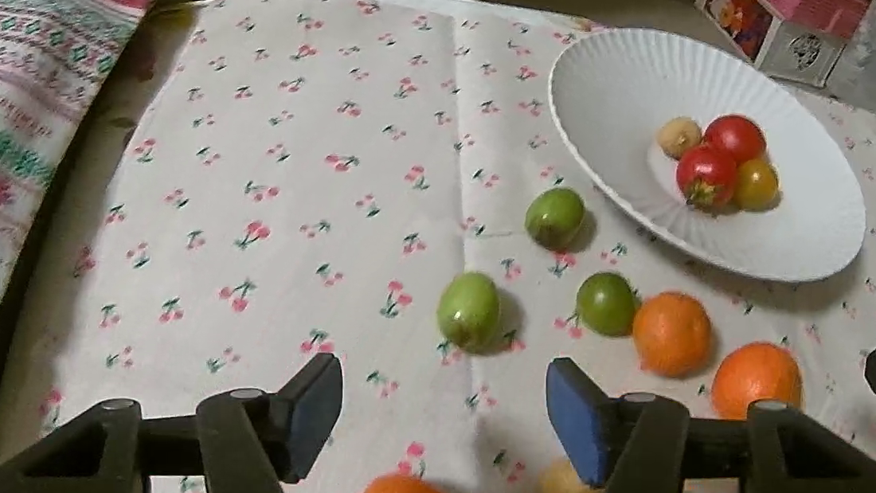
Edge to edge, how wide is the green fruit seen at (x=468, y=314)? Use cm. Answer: 2.6 cm
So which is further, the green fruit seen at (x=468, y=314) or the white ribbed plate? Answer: the white ribbed plate
